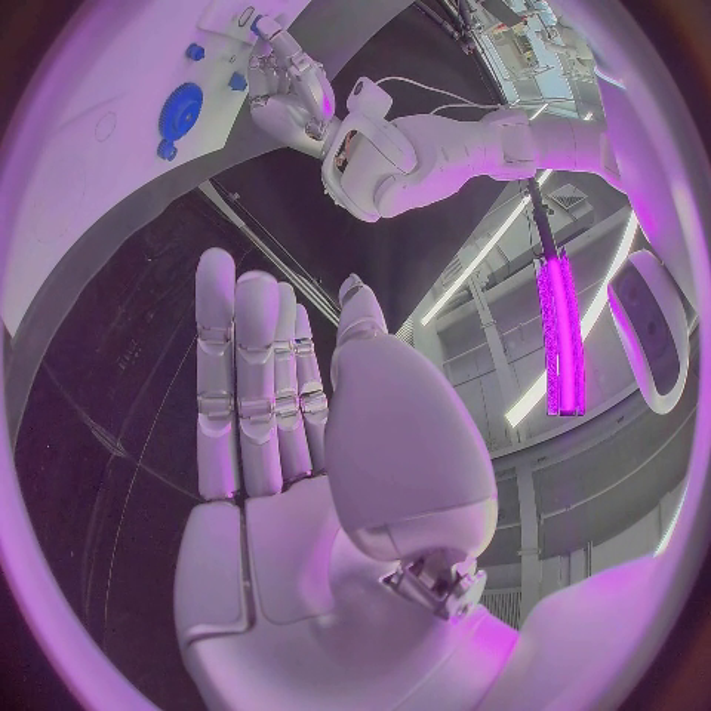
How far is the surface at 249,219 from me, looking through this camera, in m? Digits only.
0.905

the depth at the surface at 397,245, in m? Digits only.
1.188

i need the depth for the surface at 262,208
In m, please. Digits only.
0.910

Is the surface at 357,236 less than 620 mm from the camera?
no

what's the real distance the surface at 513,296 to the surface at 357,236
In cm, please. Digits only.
267.6

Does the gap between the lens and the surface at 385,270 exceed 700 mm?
yes

